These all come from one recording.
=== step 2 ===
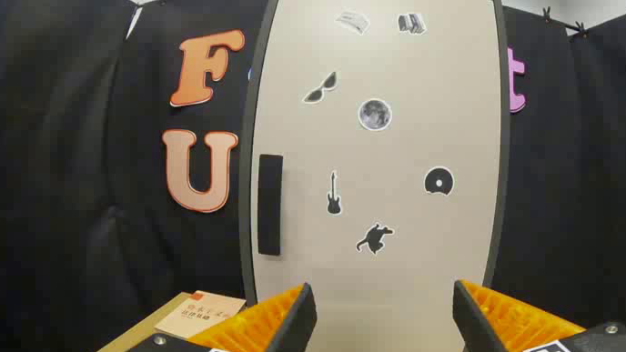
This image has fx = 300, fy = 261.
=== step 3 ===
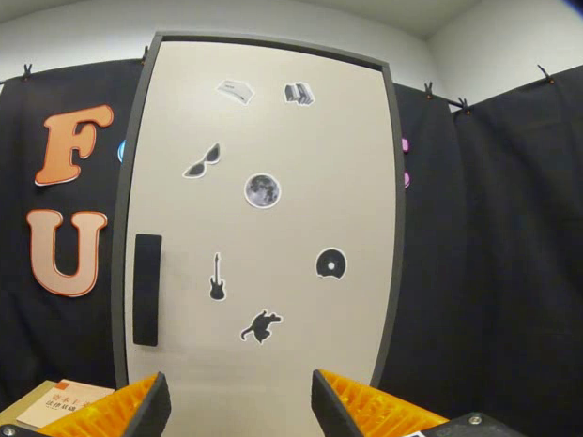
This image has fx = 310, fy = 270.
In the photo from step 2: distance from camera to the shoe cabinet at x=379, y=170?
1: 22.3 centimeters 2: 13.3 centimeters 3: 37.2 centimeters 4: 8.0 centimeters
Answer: 3
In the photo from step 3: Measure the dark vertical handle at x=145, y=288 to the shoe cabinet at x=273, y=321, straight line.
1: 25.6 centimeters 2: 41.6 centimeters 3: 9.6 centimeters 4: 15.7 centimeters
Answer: 4
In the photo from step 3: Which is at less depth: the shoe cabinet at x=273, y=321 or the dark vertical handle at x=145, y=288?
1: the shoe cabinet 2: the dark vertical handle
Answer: 2
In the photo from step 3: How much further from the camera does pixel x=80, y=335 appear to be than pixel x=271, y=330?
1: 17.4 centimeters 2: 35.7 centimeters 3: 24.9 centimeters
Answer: 2
